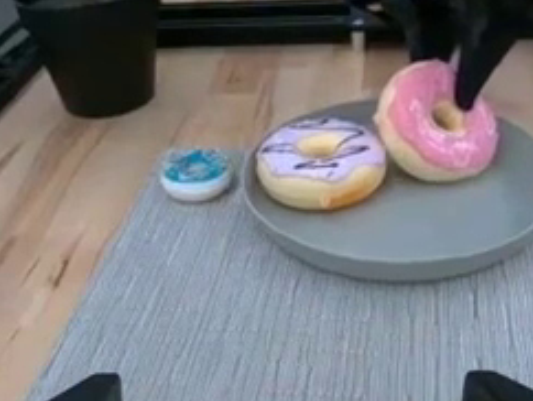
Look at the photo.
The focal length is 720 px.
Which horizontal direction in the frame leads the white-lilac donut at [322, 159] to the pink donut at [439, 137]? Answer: right
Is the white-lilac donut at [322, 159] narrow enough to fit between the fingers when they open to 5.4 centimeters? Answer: No
